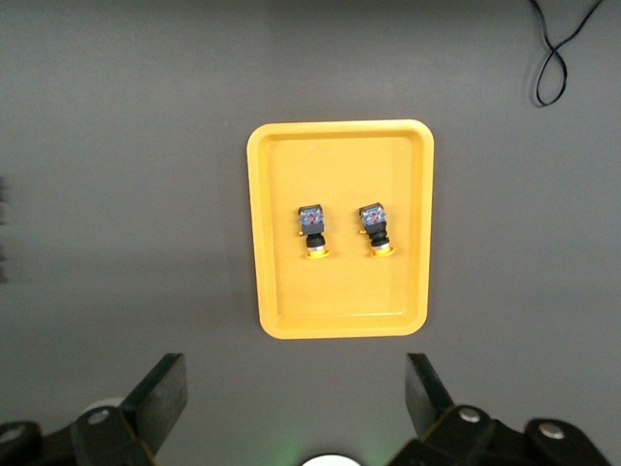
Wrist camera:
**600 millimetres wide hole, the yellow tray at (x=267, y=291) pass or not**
Yes

